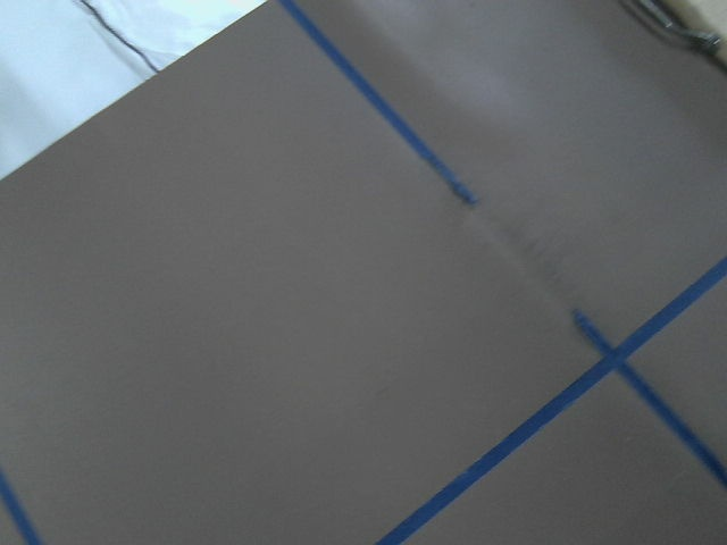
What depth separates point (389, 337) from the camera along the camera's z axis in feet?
1.244

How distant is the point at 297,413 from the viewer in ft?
1.215

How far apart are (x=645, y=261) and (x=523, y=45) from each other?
19.9 centimetres

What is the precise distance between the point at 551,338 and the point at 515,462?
0.088 metres

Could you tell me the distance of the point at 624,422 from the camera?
35.6 cm

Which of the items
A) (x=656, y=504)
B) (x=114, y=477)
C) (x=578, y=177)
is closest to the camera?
(x=656, y=504)

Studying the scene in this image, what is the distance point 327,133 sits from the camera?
42.3 centimetres

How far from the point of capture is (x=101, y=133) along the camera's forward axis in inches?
17.20

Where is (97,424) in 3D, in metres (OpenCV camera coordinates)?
(-0.191, 0.106, 0.378)

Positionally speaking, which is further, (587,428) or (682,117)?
(682,117)

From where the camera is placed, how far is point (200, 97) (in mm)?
439

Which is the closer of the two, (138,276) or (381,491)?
(381,491)

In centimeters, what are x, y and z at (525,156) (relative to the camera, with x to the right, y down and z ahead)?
(12.4, -9.2, 40.7)

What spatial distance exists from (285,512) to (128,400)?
138mm

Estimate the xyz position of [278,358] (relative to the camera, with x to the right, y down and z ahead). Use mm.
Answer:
(-61, 60, 381)

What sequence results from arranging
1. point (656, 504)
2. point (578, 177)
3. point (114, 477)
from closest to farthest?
1. point (656, 504)
2. point (114, 477)
3. point (578, 177)

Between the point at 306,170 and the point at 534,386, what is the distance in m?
0.234

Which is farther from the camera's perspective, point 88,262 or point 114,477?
point 88,262

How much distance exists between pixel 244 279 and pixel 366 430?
14.2cm

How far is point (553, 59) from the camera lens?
0.427 meters

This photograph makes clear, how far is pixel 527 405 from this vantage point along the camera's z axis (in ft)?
1.188

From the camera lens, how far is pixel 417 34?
441mm

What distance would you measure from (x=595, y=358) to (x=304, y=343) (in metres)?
0.204
